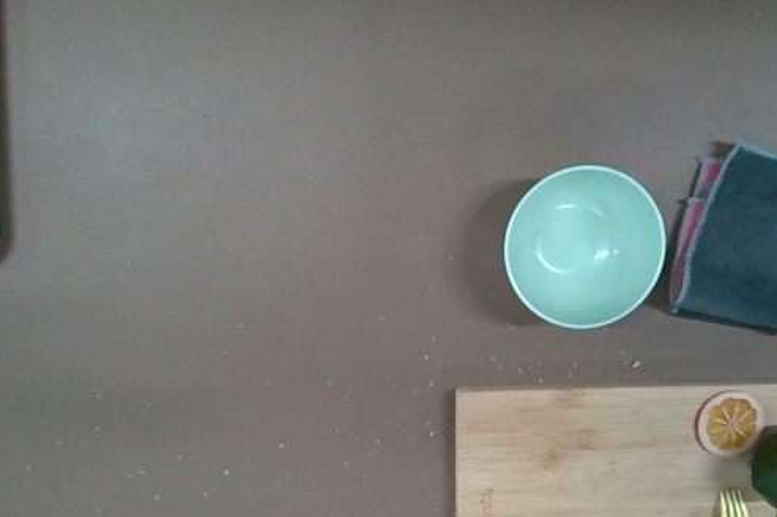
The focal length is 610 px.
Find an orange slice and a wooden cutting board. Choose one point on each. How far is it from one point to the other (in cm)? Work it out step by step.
Orange slice: pixel (730, 418), depth ≈ 51.2 cm
Wooden cutting board: pixel (609, 464), depth ≈ 52.1 cm
Offset in the image plane ≈ 10.8 cm
Depth offset = 52.1 - 51.2 = 0.9 cm
Straight-line distance = √(offset in the image plane² + depth offset²) = √(10.8² + 0.9²) = 10.8 cm
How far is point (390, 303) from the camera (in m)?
0.507
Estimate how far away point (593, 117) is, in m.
0.481
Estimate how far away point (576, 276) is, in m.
0.491
